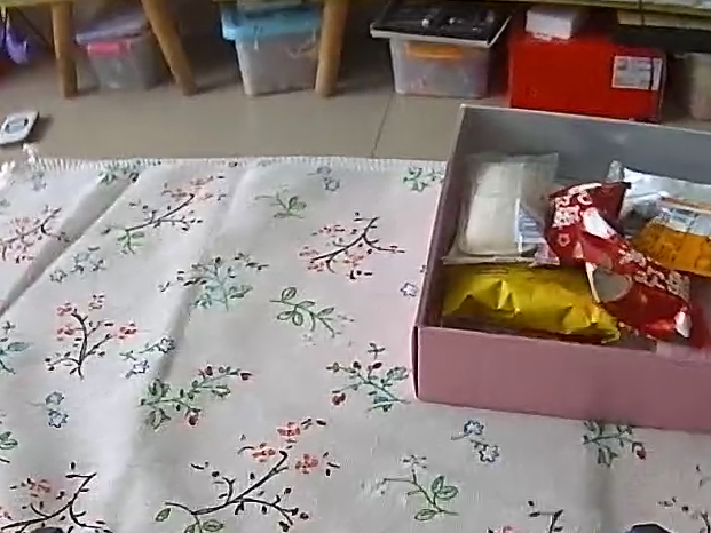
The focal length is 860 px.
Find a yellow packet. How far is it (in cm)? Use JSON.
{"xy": [521, 301], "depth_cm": 37.0}
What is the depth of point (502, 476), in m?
0.343
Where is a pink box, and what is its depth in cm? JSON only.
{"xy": [676, 403], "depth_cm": 34.4}
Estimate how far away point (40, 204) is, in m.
0.513
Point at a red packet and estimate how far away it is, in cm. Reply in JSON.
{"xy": [619, 256], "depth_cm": 35.7}
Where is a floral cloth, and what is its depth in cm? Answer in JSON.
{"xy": [238, 452], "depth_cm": 36.2}
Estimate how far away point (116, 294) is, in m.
0.446
